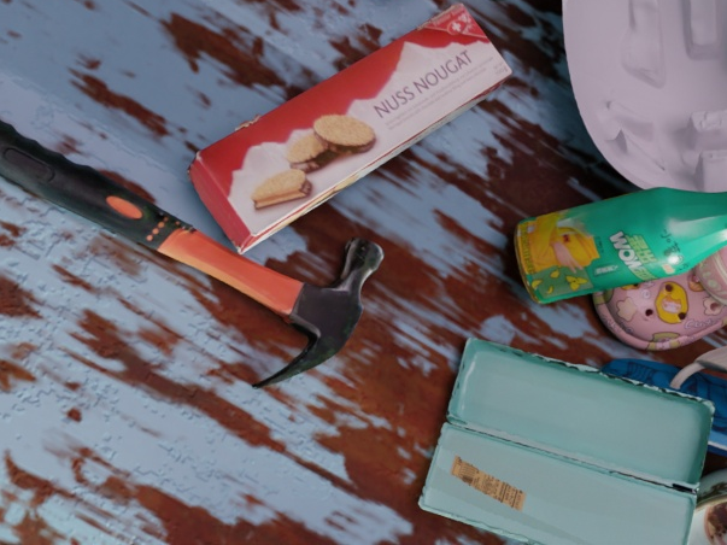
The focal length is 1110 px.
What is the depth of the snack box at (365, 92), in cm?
83.9
